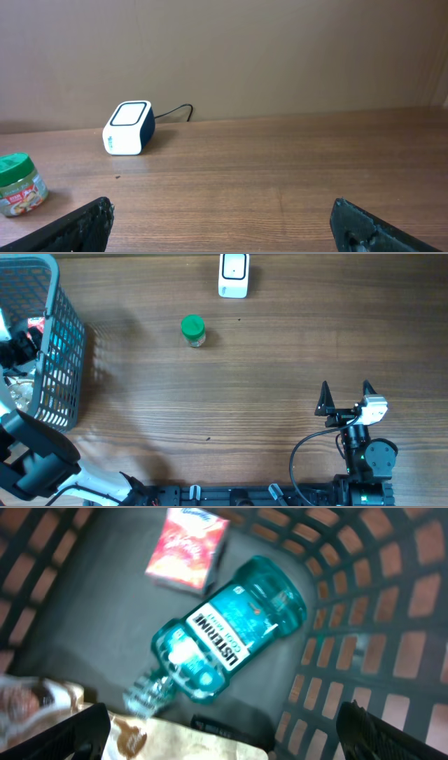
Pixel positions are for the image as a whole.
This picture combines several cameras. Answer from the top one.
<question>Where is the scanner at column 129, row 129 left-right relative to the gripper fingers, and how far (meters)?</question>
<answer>0.203 meters left</answer>
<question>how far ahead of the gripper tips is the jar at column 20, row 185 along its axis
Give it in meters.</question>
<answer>0.206 meters</answer>
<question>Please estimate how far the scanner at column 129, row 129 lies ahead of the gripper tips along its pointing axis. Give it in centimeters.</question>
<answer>36.9 centimeters</answer>
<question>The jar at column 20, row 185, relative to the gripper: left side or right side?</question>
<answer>Left</answer>
